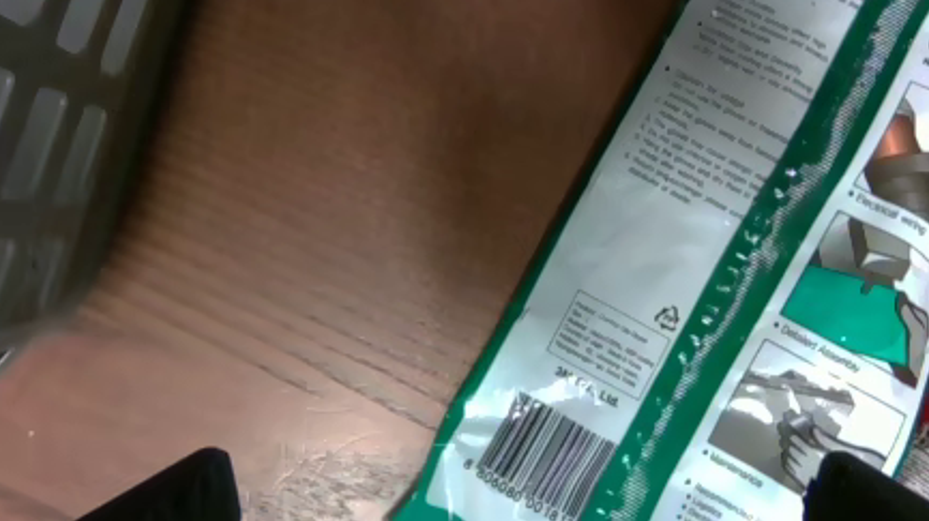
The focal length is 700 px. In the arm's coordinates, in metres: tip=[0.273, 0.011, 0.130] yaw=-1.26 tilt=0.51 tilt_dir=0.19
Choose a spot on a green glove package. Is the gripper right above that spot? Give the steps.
Green glove package: at (910, 7)
Going straight down, the gripper lands at: (485, 367)
Gap right in the image ≈ 0.137 m
Gap up in the image ≈ 0.120 m
Image right, in the arm's axes = (cos(yaw), sin(yaw)) = (cos(-1.26), sin(-1.26)) = (0.306, -0.952)
Image up, in the arm's axes = (-sin(yaw), cos(yaw)) = (0.952, 0.306)
Move = gap right × image right + gap up × image up = 0.137 × (0.306, -0.952) + 0.120 × (0.952, 0.306) = (0.156, -0.094) m
Target = tip + move = (0.273, 0.011) + (0.156, -0.094) = (0.429, -0.083) m
Length of the move = √(0.156² + (-0.094)²) = 0.182 m
Lined up (within 0.02 m)? 0.182 ≥ 0.02, so no
